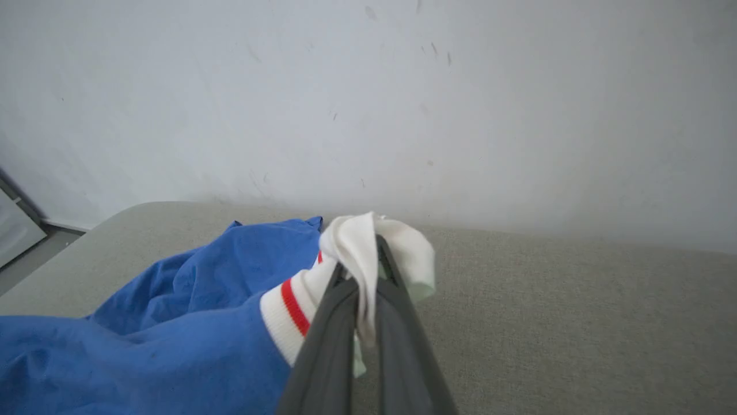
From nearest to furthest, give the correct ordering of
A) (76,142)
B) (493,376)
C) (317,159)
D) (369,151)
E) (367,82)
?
(493,376) → (367,82) → (369,151) → (317,159) → (76,142)

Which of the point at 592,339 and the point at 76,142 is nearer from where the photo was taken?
the point at 592,339

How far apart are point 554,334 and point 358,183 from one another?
14.61 inches

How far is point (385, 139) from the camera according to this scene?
0.452 m

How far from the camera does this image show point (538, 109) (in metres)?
0.350

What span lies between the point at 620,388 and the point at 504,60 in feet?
1.095

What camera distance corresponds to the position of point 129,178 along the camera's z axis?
81.8 centimetres

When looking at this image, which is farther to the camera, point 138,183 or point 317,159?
point 138,183

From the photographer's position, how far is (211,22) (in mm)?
429

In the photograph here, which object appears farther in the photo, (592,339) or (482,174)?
(482,174)

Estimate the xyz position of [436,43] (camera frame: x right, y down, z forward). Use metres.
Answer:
(0.087, -0.197, 0.344)

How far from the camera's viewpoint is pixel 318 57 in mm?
406

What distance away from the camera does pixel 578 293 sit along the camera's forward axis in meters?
0.266

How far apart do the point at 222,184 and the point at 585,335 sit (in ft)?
2.321

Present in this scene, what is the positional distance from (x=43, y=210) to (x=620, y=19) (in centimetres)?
213.6

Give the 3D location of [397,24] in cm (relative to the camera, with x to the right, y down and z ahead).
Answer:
(4.0, -22.2, 34.6)

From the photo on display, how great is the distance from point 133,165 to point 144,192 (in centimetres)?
10.7

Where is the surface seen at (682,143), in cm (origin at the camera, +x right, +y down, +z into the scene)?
(37.4, -7.3, 31.6)

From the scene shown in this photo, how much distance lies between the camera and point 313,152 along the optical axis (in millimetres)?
521

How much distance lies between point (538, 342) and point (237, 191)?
647mm

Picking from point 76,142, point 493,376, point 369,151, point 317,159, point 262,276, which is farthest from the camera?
point 76,142

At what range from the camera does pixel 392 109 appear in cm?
41.6

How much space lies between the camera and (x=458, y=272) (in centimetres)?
30.2
